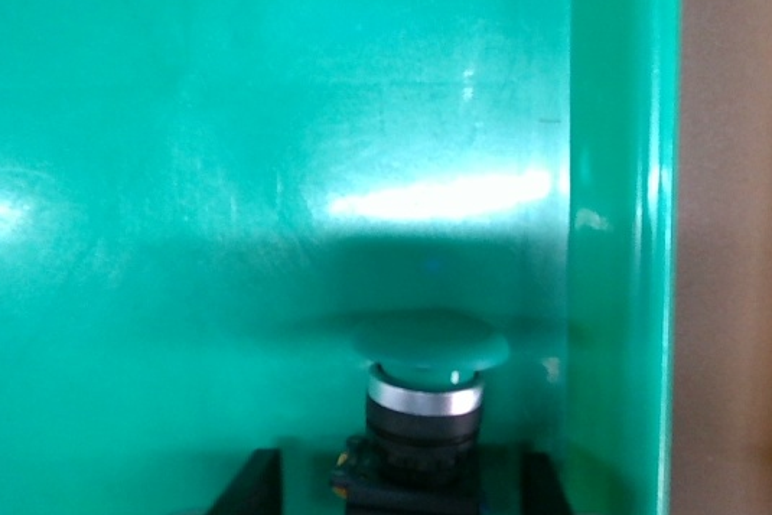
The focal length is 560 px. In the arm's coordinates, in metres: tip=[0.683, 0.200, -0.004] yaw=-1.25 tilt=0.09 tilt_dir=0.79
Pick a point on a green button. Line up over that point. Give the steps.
Green button: pixel (411, 424)
Where the gripper would land: (405, 478)
Gap right in the image ≈ 0.005 m
Gap up in the image ≈ 0.026 m
Image right, in the arm's axes = (cos(yaw), sin(yaw)) = (cos(-1.25), sin(-1.25)) = (0.315, -0.949)
Image up, in the arm's axes = (-sin(yaw), cos(yaw)) = (0.949, 0.315)
Move = gap right × image right + gap up × image up = 0.005 × (0.315, -0.949) + 0.026 × (0.949, 0.315) = (0.026, 0.003) m
New position = tip + move = (0.683, 0.200) + (0.026, 0.003) = (0.709, 0.203) m
Length of the move = √(0.026² + 0.003²) = 0.026 m
Lined up before the move (within 0.02 m)? 0.026 ≥ 0.02, so no
